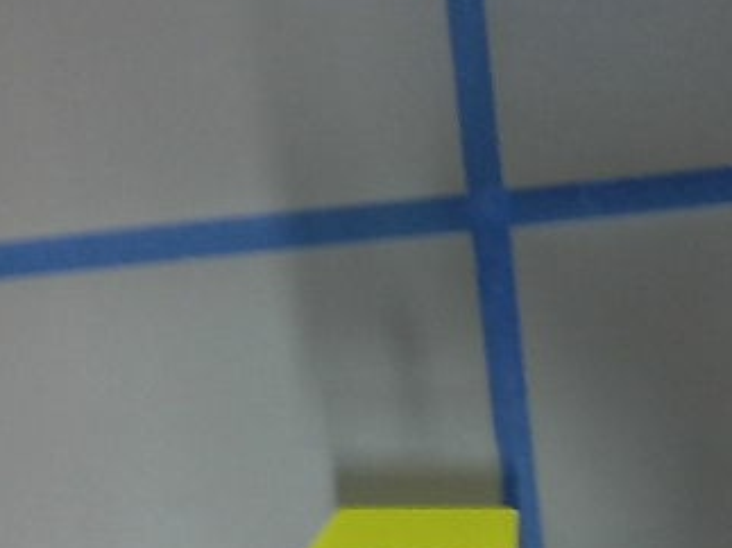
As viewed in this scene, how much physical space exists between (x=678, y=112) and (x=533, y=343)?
7.1 centimetres

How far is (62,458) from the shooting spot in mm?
297

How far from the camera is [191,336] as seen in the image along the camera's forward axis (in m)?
0.291

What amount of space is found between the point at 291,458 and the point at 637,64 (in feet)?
0.458

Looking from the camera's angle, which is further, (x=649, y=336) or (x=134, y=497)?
(x=134, y=497)

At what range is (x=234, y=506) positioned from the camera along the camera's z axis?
0.291m

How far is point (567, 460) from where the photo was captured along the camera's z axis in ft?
0.906

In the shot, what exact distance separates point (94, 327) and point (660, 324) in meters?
0.153

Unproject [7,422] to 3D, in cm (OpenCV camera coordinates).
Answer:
(-9.8, 4.1, 29.9)

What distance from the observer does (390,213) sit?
282mm

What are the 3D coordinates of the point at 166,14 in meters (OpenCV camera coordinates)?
(-0.051, -0.067, 0.290)

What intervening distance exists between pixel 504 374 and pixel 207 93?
0.108 meters

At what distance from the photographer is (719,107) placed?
0.268 meters

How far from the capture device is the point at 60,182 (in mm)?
295

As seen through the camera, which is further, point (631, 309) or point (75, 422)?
point (75, 422)

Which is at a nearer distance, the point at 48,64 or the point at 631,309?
the point at 631,309

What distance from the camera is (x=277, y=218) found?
0.287 meters

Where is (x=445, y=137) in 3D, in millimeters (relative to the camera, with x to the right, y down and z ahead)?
(21, -36, 279)

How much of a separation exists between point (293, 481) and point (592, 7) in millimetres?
148

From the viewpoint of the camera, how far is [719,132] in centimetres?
26.8
